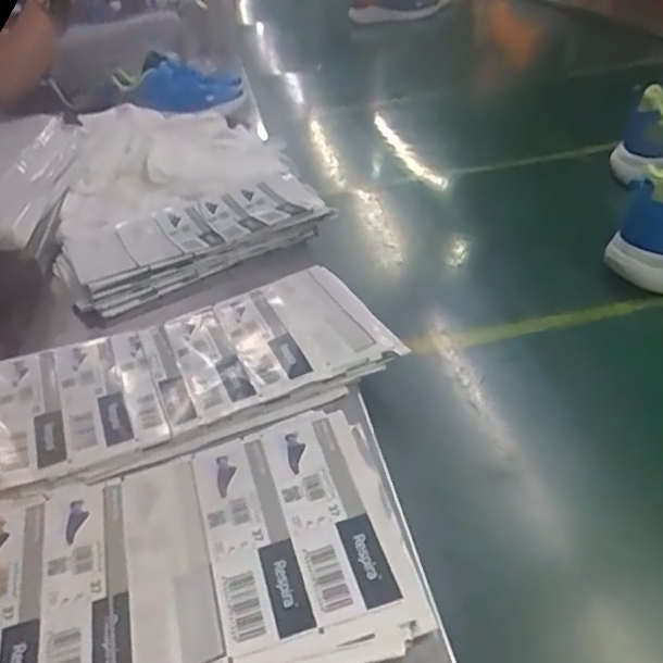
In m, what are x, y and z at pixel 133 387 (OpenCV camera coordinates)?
(-0.145, 0.041, 0.493)

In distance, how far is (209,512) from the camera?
0.376 m

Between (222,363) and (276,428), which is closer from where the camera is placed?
(276,428)

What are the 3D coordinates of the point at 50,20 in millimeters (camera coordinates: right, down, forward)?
(-423, -469, 1015)

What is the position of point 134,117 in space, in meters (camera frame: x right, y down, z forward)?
(-0.267, -0.289, 0.913)

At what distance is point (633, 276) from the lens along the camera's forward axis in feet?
1.932

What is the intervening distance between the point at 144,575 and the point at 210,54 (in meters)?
1.309

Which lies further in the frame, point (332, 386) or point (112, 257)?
point (112, 257)

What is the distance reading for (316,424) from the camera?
1.365 ft

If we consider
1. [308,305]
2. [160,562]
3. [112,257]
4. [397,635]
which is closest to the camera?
[397,635]

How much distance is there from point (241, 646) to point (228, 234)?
431mm

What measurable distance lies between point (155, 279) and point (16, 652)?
35.9cm

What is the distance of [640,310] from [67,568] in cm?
47.7

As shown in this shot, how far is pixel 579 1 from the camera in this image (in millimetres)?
1656

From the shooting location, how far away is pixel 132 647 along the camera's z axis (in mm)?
319

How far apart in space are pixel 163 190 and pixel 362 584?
1.861 feet

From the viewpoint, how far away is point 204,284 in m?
0.635

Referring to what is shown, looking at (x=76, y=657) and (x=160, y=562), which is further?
(x=160, y=562)

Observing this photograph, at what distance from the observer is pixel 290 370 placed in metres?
0.480

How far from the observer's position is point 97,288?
601 mm

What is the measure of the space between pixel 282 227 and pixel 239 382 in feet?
0.777

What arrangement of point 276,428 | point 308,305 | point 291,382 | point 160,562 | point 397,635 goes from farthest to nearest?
point 308,305 → point 291,382 → point 276,428 → point 160,562 → point 397,635

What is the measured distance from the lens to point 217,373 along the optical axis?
0.494m
